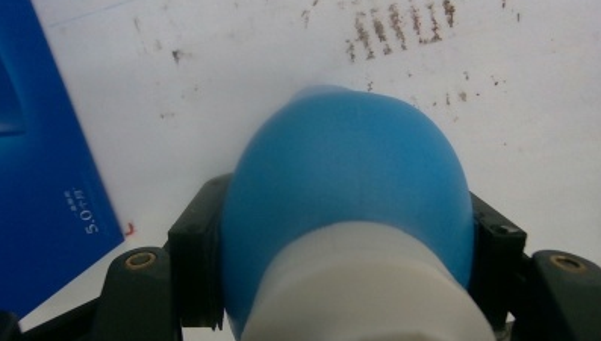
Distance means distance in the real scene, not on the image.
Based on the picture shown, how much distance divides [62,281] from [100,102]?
0.120 meters

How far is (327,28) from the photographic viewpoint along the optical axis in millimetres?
215

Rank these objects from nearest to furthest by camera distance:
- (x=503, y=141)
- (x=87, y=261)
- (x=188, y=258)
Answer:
(x=188, y=258), (x=87, y=261), (x=503, y=141)

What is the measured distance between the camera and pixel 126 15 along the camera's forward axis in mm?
216

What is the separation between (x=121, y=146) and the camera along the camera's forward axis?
0.236 meters

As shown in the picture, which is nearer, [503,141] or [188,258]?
[188,258]

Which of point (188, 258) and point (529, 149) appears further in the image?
point (529, 149)

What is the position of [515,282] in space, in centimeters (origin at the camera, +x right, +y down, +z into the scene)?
(4.9, 2.6, 7.5)

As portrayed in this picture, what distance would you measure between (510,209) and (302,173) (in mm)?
230

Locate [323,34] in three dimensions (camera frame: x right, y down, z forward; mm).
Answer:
(15, -89, 216)

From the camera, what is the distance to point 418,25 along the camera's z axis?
0.213 meters

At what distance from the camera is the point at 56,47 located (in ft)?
0.725

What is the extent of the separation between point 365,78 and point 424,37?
1.77 inches

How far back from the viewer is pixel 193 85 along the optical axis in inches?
8.87

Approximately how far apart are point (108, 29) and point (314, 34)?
0.138 meters

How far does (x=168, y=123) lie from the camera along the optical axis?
232 millimetres

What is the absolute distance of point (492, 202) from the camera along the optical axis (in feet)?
0.788

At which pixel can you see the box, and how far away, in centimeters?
(26,158), 18.4 centimeters

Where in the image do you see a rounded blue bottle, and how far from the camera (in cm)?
(345, 167), 7.3 cm
